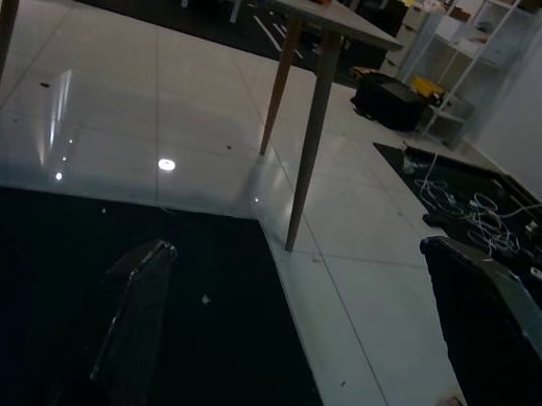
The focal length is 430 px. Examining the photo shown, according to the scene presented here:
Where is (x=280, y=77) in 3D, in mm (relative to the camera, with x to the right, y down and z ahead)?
(35, -462, 1558)

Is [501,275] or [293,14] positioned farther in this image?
[293,14]

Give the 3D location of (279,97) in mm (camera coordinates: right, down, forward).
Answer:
(32, -401, 1610)

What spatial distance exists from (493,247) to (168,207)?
1.387m

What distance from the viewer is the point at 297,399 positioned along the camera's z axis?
917 mm

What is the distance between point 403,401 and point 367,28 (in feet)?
2.958

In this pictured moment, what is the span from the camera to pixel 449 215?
1944mm

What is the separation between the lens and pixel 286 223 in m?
1.451

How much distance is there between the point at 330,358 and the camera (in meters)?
1.049

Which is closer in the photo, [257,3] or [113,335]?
[113,335]

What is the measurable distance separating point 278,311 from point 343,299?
233mm

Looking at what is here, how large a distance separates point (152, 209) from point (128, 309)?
48.95 inches

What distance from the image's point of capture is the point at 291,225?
130.4 cm

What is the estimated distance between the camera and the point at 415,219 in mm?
1809

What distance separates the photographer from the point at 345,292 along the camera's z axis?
1267mm

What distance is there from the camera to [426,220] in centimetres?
182.1

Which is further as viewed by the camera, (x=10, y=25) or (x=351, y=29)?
(x=10, y=25)
